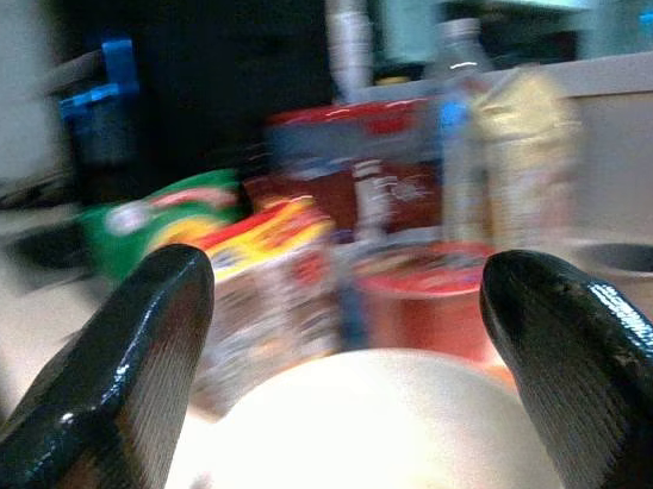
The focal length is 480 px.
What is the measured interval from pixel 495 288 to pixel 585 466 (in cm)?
3.5

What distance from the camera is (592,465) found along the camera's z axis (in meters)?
0.07

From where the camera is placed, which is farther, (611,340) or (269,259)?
(269,259)

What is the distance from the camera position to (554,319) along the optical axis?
7.6cm

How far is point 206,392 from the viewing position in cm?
29.8

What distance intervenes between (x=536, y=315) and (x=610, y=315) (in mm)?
13

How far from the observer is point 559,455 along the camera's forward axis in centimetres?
7.8

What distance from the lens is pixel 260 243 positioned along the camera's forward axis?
1.062ft

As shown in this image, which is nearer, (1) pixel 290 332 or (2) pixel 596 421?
(2) pixel 596 421

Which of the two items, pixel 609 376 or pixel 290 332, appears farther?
pixel 290 332

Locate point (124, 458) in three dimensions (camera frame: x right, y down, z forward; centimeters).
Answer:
(-2.5, 2.7, 6.1)

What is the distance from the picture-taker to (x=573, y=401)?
72mm

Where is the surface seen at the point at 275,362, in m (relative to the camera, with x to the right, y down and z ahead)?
(-0.033, 0.077, 0.318)

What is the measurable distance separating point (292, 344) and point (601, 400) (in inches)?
10.77

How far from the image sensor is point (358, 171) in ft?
1.60

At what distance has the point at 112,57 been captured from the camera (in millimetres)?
475
